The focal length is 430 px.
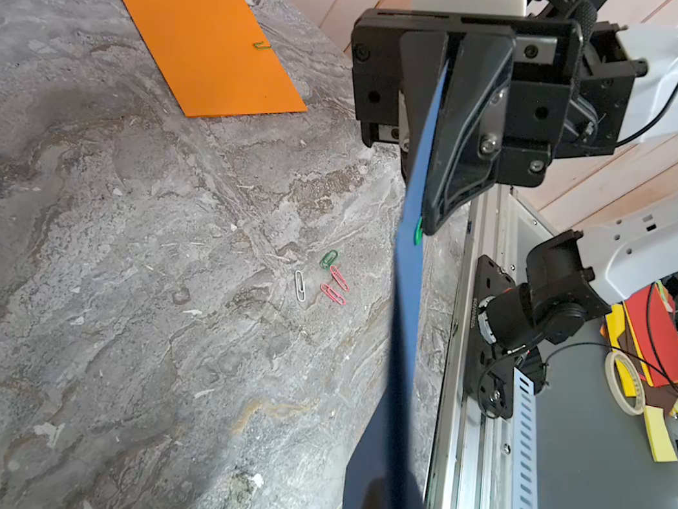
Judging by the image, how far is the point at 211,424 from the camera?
0.298 metres

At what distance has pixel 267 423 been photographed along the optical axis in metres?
0.318

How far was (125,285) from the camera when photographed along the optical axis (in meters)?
0.308

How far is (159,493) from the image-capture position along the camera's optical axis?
0.875 ft

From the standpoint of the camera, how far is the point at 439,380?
0.427 meters

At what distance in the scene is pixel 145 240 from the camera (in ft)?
1.076

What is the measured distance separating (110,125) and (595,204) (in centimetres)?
68.1

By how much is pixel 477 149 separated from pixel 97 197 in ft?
0.878

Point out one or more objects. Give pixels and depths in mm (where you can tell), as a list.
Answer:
- green paperclip (417,232)
- orange document (197,19): 456 mm

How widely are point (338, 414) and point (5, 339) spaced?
0.704 ft

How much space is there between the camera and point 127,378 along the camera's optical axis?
284 millimetres

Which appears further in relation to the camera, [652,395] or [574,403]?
[652,395]

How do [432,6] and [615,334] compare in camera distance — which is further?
[615,334]

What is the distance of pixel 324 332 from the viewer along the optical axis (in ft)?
1.235

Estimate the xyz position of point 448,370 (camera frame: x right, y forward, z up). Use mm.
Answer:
(119, 454, -116)

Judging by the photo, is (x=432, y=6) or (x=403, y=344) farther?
(x=432, y=6)

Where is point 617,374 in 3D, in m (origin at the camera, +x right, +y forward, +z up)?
(0.433, 0.626, -0.173)

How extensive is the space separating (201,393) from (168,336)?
42mm
